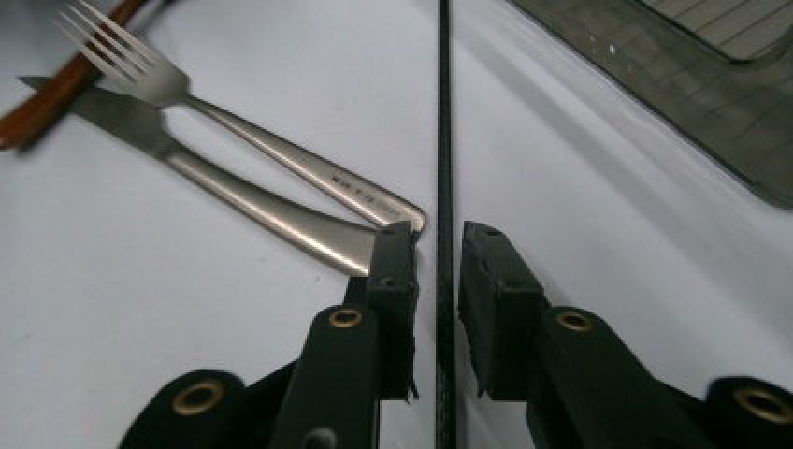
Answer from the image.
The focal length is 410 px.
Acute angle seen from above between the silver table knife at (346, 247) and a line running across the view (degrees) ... 33
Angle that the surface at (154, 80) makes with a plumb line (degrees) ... 85
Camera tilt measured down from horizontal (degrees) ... 62
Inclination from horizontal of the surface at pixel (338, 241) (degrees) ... 0
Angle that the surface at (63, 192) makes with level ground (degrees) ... 0
